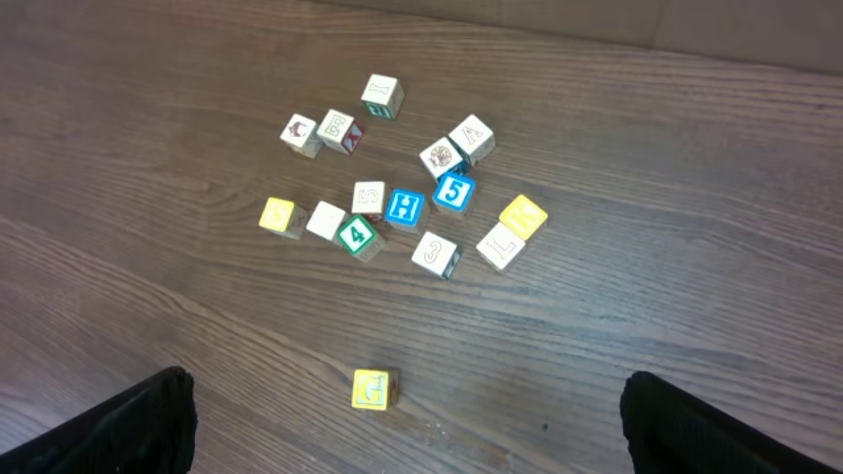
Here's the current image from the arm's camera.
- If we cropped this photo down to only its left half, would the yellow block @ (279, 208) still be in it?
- Yes.
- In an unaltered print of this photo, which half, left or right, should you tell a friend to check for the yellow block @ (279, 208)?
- Left.
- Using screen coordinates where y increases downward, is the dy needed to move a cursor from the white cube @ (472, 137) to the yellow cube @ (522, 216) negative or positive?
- Positive.
